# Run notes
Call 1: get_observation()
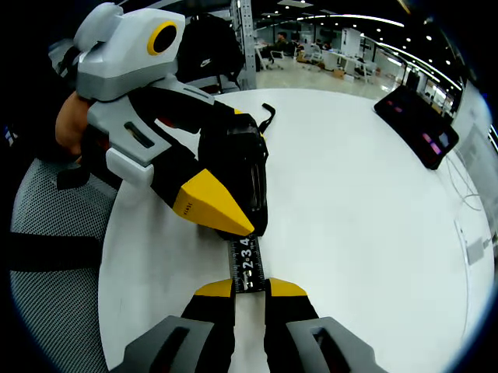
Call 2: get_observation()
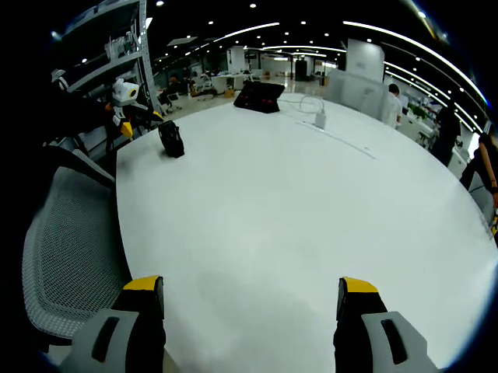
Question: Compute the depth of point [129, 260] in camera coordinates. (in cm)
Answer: around 18.9 centimeters

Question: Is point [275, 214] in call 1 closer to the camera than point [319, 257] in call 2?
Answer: yep

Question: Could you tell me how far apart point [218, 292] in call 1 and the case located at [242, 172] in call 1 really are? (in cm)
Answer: around 7.2 centimeters

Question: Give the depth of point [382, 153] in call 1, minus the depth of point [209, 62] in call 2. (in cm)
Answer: -364.5 centimeters

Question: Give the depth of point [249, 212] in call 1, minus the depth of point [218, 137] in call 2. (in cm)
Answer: -31.9 centimeters

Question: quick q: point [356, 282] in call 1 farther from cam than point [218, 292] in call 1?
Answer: yep

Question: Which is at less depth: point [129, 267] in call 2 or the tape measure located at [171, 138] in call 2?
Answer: point [129, 267] in call 2

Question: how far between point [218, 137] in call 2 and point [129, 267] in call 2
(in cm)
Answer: around 38.7 centimeters

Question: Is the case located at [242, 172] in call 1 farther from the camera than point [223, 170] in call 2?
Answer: nope

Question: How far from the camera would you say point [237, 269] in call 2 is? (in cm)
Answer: around 18.7 centimeters

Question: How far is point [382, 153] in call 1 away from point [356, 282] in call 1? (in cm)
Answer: around 21.8 centimeters

